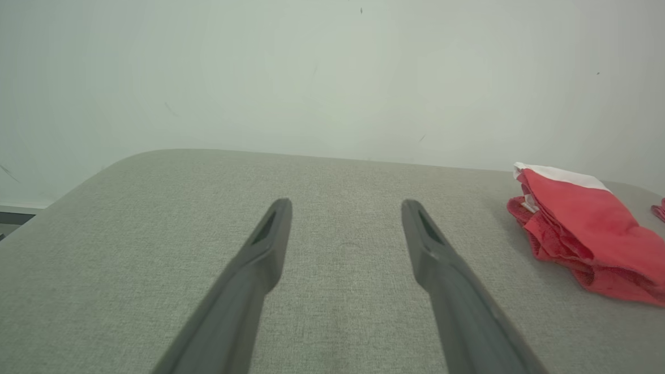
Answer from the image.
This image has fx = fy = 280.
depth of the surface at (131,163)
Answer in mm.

426

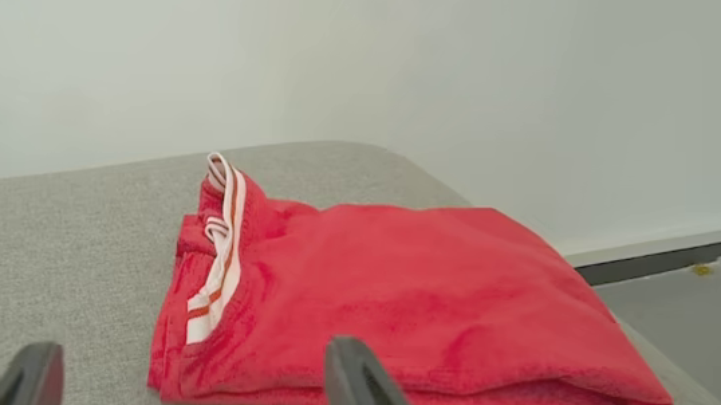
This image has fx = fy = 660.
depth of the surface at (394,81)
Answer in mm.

750

